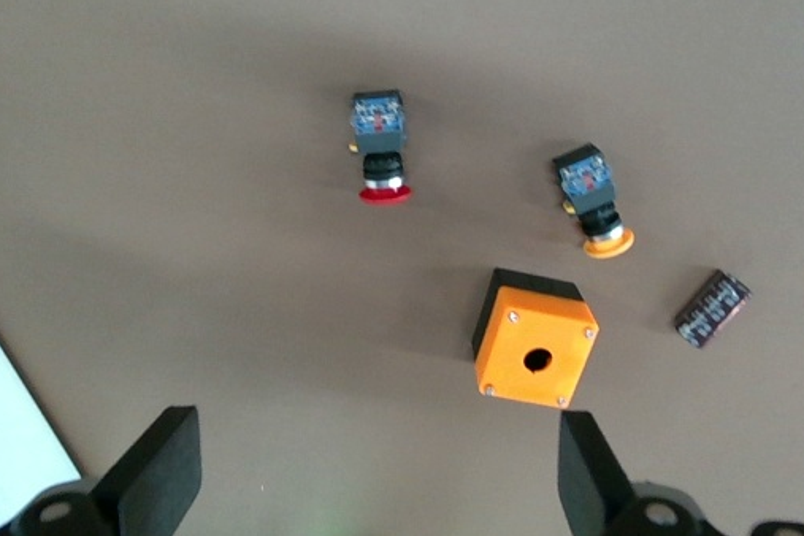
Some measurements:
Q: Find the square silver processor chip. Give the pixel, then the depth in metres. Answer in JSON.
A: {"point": null, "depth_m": null}
Q: Where in the image do you see the orange box, and how far from the camera (in metres)? Answer in JSON.
A: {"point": [538, 340], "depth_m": 0.453}
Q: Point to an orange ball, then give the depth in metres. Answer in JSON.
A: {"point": null, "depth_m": null}
